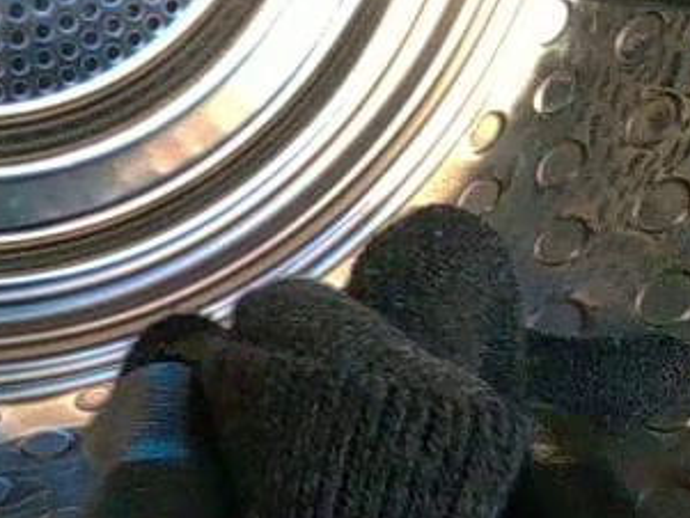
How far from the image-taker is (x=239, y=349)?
0.075m

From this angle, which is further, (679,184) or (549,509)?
(679,184)

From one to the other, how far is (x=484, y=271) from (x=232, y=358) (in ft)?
0.112

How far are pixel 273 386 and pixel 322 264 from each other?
0.428 m

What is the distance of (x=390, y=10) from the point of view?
508 mm

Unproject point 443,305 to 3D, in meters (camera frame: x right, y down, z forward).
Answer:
(0.009, 0.005, 0.090)

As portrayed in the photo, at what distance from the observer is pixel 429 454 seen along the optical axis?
6.6 centimetres

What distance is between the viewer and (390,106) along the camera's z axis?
1.653ft

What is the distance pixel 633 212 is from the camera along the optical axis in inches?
15.13

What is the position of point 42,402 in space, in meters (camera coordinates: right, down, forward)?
(-0.145, 0.069, 0.435)

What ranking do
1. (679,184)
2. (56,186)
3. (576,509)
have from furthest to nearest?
(56,186) > (679,184) > (576,509)

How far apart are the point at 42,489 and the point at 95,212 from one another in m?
0.181

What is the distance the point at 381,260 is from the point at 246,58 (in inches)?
17.48

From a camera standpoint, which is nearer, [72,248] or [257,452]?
[257,452]

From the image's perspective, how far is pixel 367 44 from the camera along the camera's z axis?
510 mm

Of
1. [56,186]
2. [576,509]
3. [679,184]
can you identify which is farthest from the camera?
[56,186]

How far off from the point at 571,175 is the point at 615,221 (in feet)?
0.146

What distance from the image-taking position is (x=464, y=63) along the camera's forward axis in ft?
1.616

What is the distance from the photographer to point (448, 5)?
0.498 m

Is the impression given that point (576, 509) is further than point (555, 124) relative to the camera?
No

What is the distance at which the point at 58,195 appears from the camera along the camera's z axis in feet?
1.668

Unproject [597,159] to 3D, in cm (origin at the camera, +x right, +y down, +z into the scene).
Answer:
(10.7, -4.2, 41.9)
